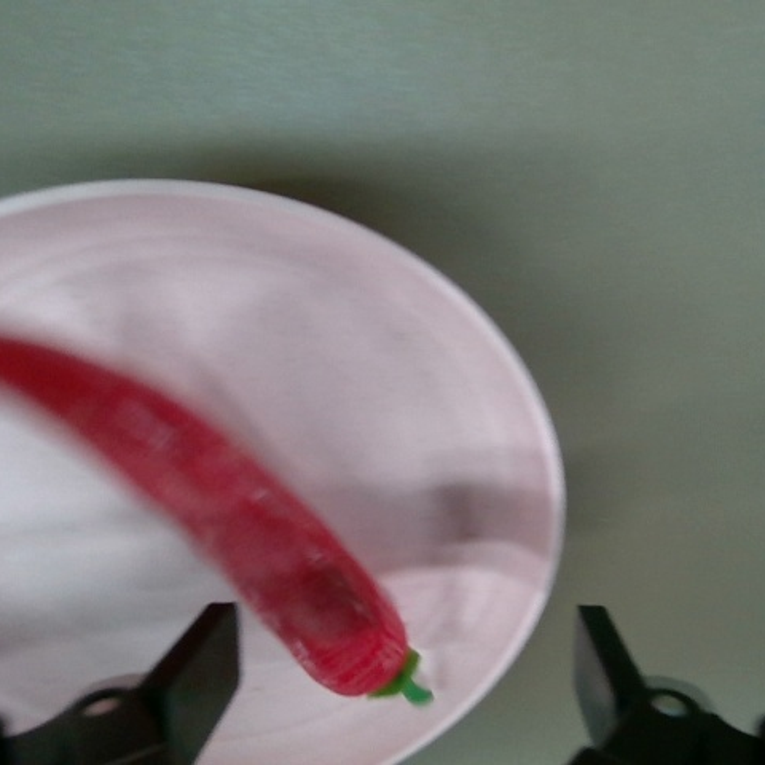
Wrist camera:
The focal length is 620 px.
**Question:** If the red chili pepper @ <236, 494> were slid straight up to the top edge of the photo, would it still be in the left half?
**Answer:** yes

**Question:** Which side of the red chili pepper @ <236, 494> is its near side to the gripper, left or right, as the camera sees it?
**Answer:** right

